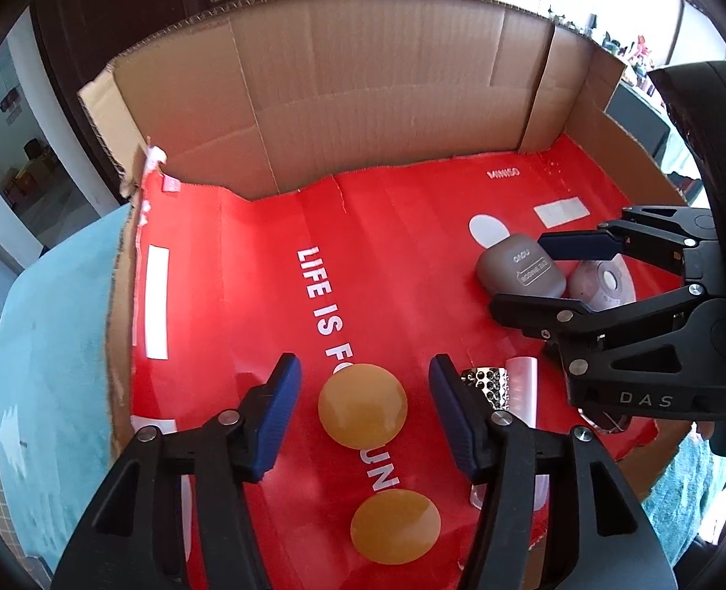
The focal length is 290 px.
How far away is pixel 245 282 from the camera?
0.149 m

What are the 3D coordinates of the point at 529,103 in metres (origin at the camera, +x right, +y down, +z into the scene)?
(0.137, -0.155, 0.172)

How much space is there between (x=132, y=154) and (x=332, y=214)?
0.129 m

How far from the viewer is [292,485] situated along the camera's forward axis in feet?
0.351

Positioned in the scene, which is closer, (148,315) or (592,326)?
(592,326)

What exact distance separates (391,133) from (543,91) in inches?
5.48

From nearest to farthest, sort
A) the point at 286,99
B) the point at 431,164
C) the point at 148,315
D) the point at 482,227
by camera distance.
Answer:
the point at 148,315 → the point at 286,99 → the point at 482,227 → the point at 431,164

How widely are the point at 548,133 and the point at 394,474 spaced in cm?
30.0

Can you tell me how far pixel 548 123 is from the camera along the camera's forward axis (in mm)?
193

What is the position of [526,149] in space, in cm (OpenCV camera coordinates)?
(15.3, -13.4, 21.7)

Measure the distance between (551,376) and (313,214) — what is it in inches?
6.89

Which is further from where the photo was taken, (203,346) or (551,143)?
(551,143)

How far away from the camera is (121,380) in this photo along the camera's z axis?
0.073 m

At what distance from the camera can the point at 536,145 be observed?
0.215 m

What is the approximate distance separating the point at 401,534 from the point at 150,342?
133 millimetres

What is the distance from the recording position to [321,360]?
14.1 centimetres

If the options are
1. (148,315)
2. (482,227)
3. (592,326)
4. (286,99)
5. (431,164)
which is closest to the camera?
(592,326)

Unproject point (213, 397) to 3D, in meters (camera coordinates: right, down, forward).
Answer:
(-0.065, 0.045, 0.110)

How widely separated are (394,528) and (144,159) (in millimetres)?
212

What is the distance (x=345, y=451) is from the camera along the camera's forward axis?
122 millimetres

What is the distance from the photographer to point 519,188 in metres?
0.202

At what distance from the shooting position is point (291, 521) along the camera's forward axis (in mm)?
97

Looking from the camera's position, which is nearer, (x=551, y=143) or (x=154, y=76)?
(x=154, y=76)
